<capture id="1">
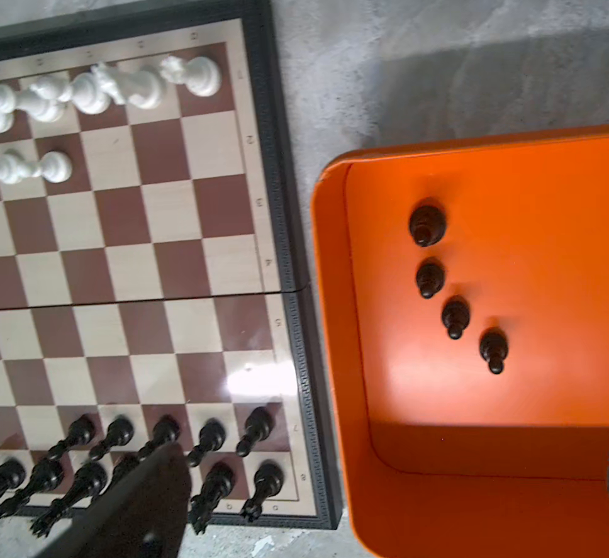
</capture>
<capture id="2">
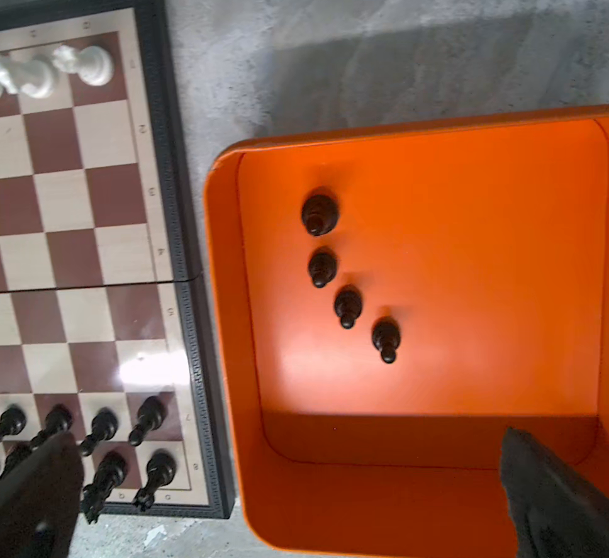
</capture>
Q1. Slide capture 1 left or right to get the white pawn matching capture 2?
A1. Left

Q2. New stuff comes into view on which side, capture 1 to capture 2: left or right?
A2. Right

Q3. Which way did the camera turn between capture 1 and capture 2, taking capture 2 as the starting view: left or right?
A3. Left

